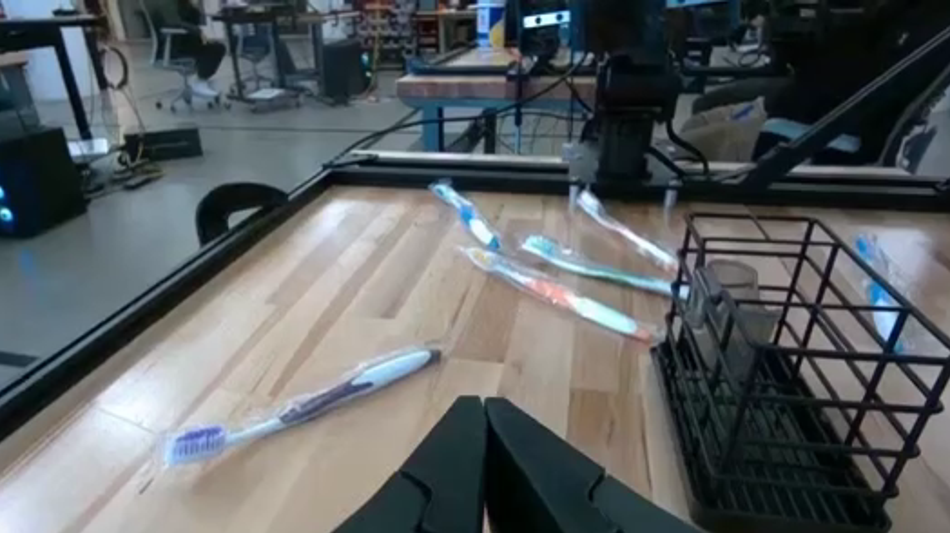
Input: With +z pointing forward from the camera, does the plastic-wrapped toothbrush seen at (542, 287) have the lesser z coordinate compared with the blue-bristled toothbrush seen at (196, 445)?
Output: no
Input: If the image were rotated 180 degrees, which side of the plastic-wrapped toothbrush seen at (542, 287) would the blue-bristled toothbrush seen at (196, 445) be on, right or left?
Output: right
Input: A robot reported the plastic-wrapped toothbrush seen at (542, 287) as the more distant object compared with the blue-bristled toothbrush seen at (196, 445). Was that report accurate?
Output: yes
Input: If a text caption were centered exactly between the plastic-wrapped toothbrush seen at (542, 287) and the blue-bristled toothbrush seen at (196, 445), on which side of the caption would the blue-bristled toothbrush seen at (196, 445) be: right or left?
Output: left
